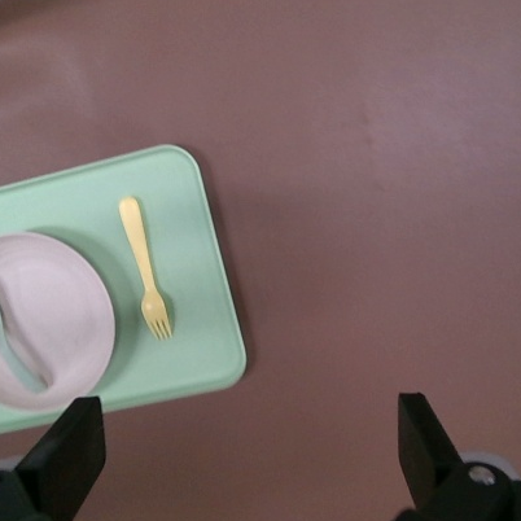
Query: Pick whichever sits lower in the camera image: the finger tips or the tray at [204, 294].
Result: The finger tips are lower in the camera image.
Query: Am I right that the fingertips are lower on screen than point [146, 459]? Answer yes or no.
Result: No.
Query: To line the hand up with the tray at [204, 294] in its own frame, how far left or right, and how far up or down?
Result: Go 7.2 cm left and 6.6 cm down.
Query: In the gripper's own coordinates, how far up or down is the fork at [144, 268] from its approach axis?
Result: Shift 3.8 cm down.
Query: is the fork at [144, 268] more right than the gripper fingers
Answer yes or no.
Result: no
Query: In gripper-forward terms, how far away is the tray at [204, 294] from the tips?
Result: 37.2 cm or so.
